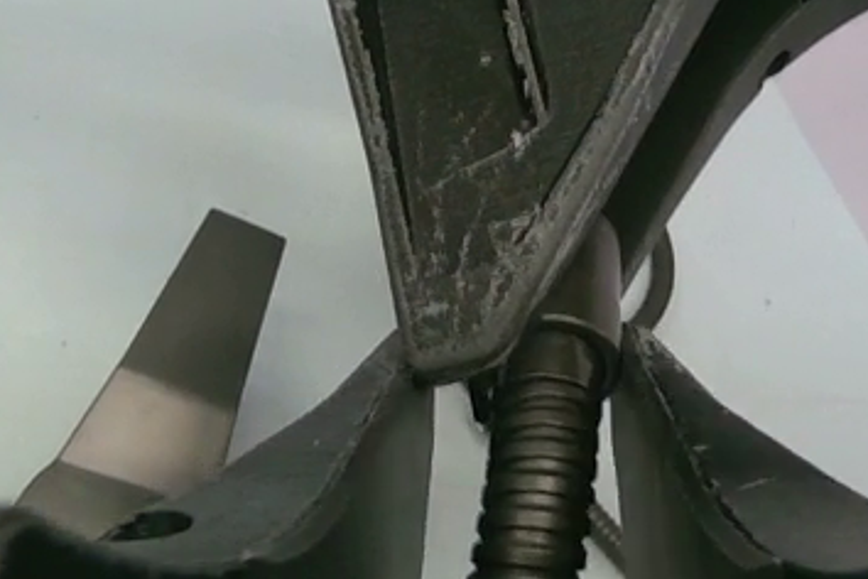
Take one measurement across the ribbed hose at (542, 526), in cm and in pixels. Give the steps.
True span ≈ 1.2 cm
Opposite edges: (481, 513), (583, 536)
Span in the image = √((583 - 481)² + (536 - 513)²) = 105 px
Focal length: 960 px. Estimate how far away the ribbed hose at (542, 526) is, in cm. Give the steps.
Depth = focal length × true span / span in the image = 960 × 1.2 / 105 = 11.0 cm
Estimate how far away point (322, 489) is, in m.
0.085
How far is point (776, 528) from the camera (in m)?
0.073
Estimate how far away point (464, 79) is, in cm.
13.5
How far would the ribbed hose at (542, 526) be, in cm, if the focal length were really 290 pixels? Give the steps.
Depth = focal length × true span / span in the image = 290 × 1.2 / 105 = 3.3 cm
